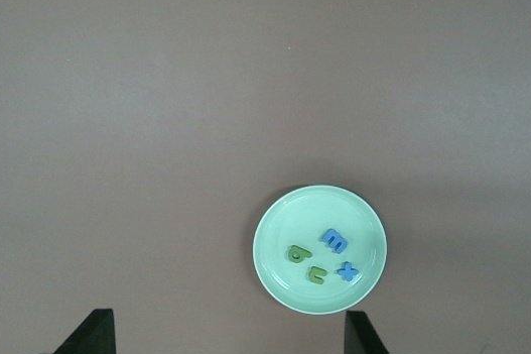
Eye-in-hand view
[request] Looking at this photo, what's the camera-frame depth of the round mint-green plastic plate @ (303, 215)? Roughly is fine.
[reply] 24 in
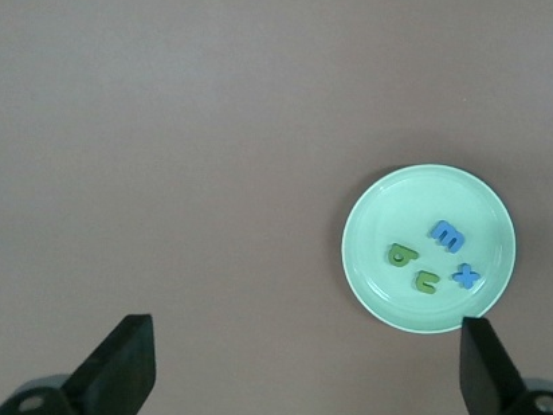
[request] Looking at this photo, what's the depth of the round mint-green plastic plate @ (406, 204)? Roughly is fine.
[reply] 24 in
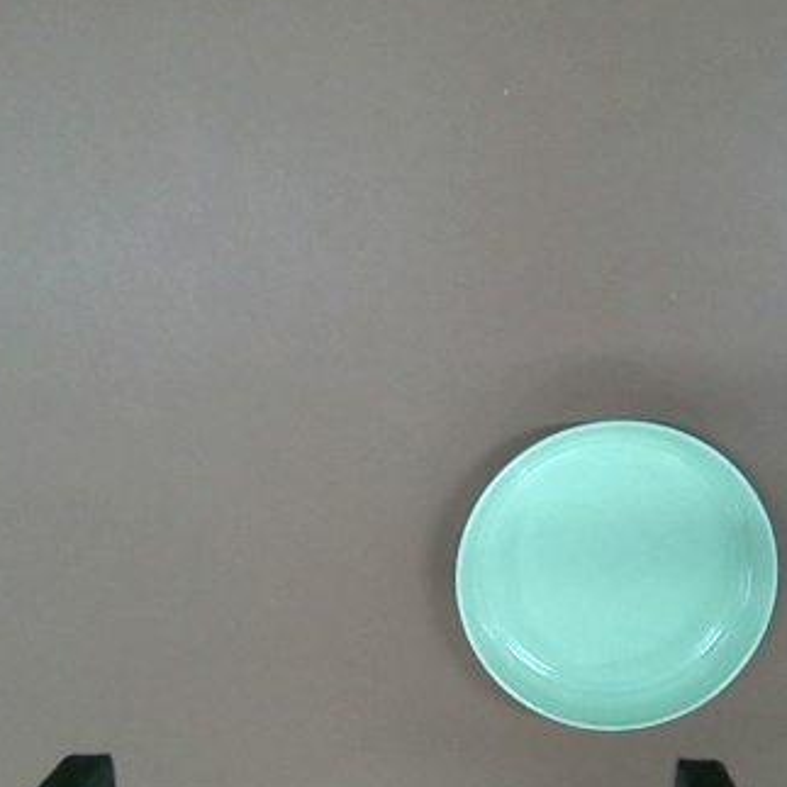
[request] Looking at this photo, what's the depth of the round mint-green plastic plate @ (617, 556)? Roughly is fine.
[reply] 24 in
